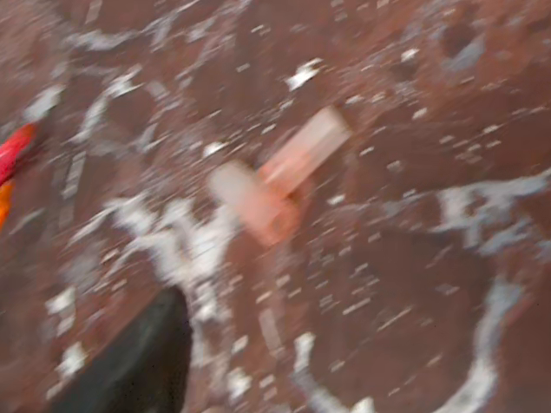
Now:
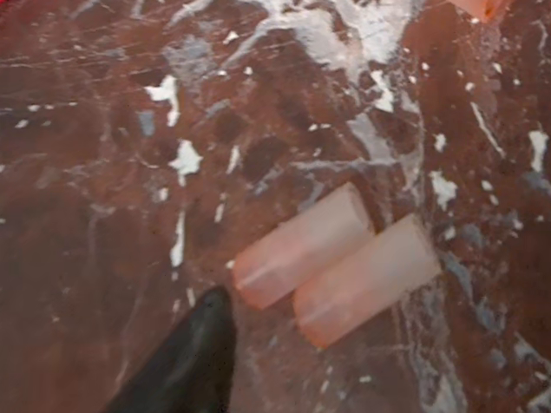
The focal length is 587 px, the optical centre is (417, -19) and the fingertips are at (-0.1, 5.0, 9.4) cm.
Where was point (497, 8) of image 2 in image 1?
[287, 229]
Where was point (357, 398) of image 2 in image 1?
out of view
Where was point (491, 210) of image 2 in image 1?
[268, 401]
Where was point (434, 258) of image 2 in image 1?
out of view
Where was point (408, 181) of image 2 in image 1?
[215, 379]
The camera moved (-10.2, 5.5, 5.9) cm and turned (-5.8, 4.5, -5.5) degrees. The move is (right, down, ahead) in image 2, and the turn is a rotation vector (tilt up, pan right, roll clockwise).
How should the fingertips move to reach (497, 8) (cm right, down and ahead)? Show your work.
Match in image 1: (287, 229)
Lens distortion: small
Corrected for the turn = (287, 229) rotated by (5.8, -4.5, 5.5) degrees = (223, 151)
Shift in x = 223 - 497 = -274 px
Pixels from centre = 223 - 417 = -194 px
Depth = (focal length * move right - pixels from centre * move ahead) / shift = (587 * (-10.2) - (-194) * 5.9) / (-274) = (-5987.4 - (-1144.6)) / (-274) = -4842.8 / (-274) = 17.7 cm
Right of the camera = (x - centre x) * depth / focal length = (497 - 417) * 17.7 / 587 = 2.4 cm
Down from the camera = (y - centre y) * depth / focal length = (8 - (-19)) * 17.7 / 587 = 0.8 cm
Offset = (right, down, depth) - fingertips = (2.4, 0.8, 17.7) - (-0.1, 5.0, 9.4) = (2.5, -4.2, 8.3) cm
Between the fingers? no
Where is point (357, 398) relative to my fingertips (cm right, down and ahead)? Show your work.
Match in image 1: out of view, so can't triangulate
Estimated depth ≈ 14.8 cm
Right of the camera ≈ -1.5 cm
Down from the camera ≈ 9.9 cm
Offset = (right, down, depth) - fingertips = (-1.5, 9.9, 14.8) - (-0.1, 5.0, 9.4) = (-1.4, 4.9, 5.4) cm
Between the fingers? no
